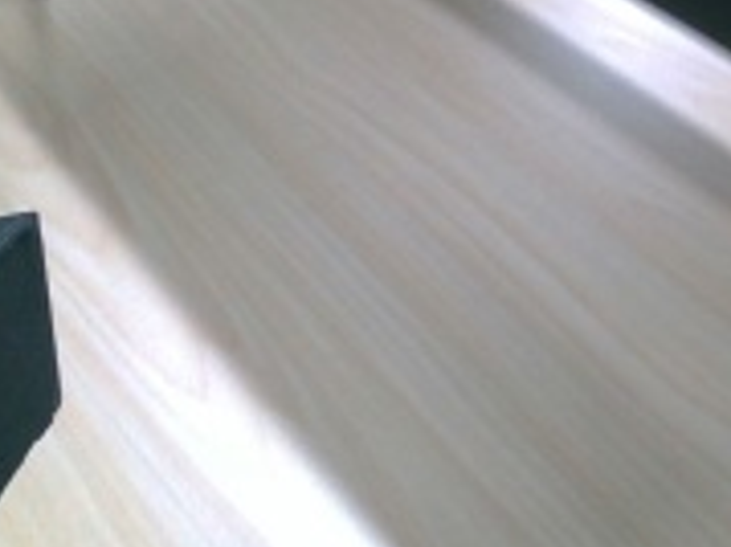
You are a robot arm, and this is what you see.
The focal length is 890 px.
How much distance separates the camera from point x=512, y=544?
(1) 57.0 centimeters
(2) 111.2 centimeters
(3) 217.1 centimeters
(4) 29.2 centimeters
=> (4) 29.2 centimeters
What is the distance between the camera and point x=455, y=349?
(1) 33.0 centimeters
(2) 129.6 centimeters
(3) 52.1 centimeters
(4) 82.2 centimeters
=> (1) 33.0 centimeters
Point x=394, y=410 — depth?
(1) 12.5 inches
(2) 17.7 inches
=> (1) 12.5 inches
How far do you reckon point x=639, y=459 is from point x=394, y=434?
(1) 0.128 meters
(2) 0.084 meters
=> (2) 0.084 meters
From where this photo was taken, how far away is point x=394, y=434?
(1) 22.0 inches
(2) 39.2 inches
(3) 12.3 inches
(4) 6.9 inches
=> (3) 12.3 inches
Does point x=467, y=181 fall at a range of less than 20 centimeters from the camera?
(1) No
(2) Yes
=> (1) No
